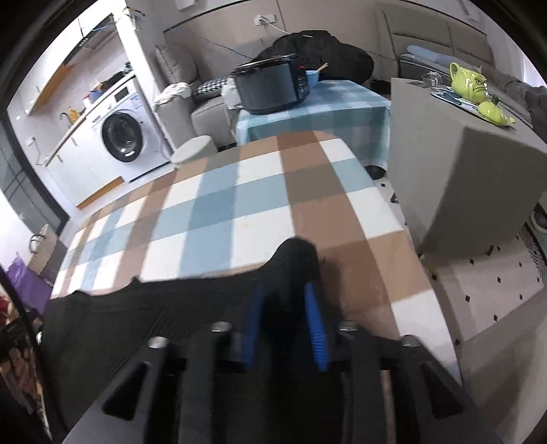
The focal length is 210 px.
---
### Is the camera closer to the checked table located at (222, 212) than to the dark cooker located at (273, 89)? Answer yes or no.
yes

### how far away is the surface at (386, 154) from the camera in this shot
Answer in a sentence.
It's 0.767 m away.

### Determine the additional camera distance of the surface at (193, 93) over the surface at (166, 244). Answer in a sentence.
My estimate is 1.035 m.

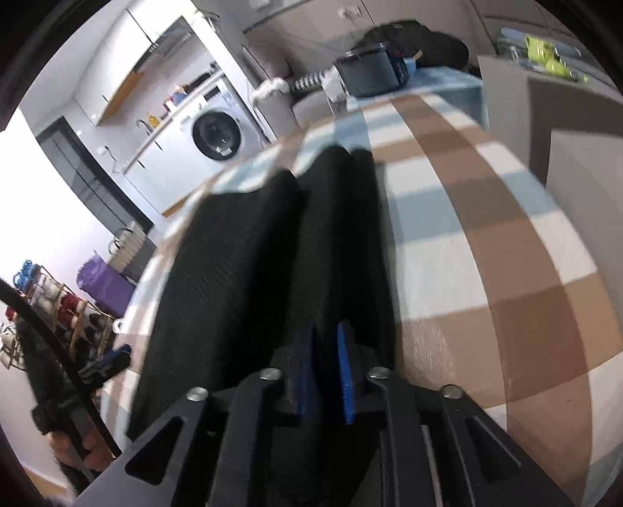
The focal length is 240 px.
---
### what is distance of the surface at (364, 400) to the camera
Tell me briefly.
Depth: 0.067 m.

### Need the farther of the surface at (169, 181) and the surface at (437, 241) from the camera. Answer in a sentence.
The surface at (169, 181) sits farther back.

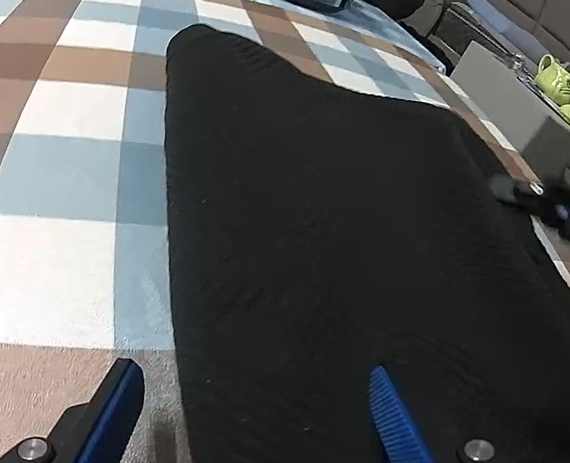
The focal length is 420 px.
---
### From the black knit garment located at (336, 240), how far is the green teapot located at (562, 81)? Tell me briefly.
approx 1.095 m

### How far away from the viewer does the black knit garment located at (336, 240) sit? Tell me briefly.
Maybe 0.231 m.

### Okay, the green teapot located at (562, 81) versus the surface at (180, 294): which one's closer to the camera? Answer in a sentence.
That's the surface at (180, 294).

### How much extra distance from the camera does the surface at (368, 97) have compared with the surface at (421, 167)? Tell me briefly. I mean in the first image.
0.276 m more distance.

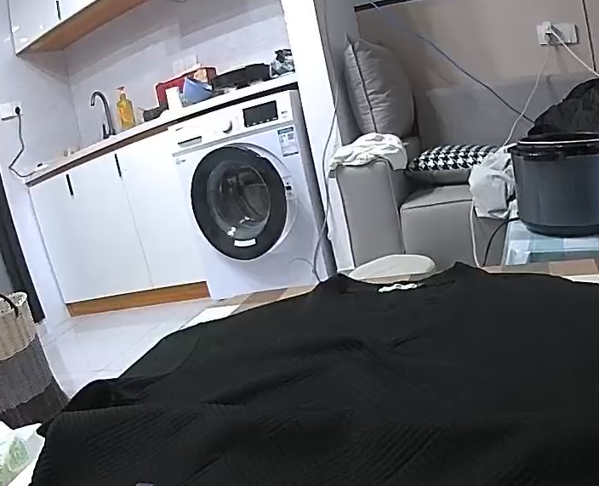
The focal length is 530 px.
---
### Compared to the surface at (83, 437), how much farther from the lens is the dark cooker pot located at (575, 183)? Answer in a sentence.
My estimate is 0.590 m.

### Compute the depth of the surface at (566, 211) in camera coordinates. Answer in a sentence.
That's 1.061 m.

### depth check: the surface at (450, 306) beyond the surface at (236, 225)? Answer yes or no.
no

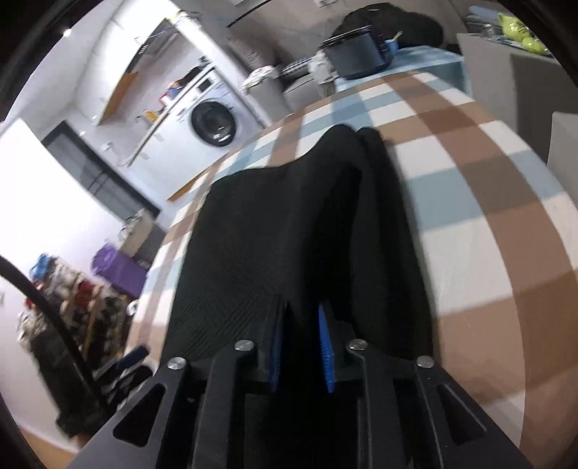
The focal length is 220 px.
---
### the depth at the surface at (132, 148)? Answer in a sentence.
The depth is 2.380 m.

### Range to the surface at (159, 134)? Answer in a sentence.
It's about 1.961 m away.

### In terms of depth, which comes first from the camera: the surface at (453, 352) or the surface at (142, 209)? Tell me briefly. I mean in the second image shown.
The surface at (453, 352), I think.

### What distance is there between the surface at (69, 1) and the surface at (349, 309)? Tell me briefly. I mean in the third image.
Close to 0.475 m.

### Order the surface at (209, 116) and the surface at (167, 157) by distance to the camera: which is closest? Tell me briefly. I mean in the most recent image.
The surface at (209, 116), I think.

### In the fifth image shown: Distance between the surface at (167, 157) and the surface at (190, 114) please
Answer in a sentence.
I'd say 0.776 m.

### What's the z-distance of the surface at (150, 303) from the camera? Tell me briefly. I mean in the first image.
0.182 m or so.

